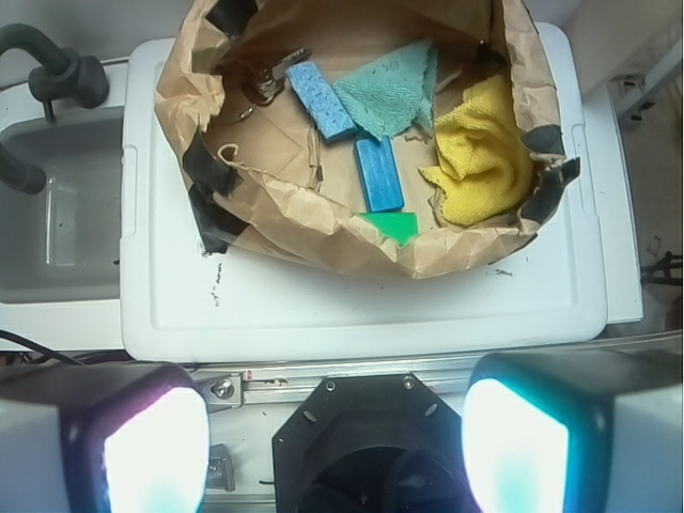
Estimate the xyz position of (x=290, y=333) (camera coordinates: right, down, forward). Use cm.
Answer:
(-2.9, 6.1, 29.7)

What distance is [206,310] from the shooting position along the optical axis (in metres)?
0.299

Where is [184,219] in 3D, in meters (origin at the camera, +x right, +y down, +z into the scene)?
(-0.123, -0.037, 0.305)

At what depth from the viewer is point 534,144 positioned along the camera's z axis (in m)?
0.210

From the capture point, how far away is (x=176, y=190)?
307 millimetres

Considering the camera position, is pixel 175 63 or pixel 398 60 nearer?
pixel 175 63

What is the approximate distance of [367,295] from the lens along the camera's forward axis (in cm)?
30.0

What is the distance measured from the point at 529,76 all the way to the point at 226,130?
0.239 m

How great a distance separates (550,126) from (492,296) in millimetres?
148

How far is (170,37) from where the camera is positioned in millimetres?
317

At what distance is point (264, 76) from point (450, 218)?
20.6cm

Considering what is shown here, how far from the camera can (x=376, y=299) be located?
11.79 inches

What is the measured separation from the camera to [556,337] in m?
0.297

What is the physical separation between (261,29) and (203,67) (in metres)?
0.109

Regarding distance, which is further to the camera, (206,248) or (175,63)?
(206,248)

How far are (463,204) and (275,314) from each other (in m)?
0.184

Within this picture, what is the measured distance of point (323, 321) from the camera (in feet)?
0.980

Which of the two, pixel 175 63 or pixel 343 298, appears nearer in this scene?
pixel 175 63

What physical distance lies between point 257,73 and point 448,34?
0.563ft

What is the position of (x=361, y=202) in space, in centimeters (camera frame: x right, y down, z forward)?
(3.2, -5.1, 30.6)

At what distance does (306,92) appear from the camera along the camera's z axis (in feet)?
0.972
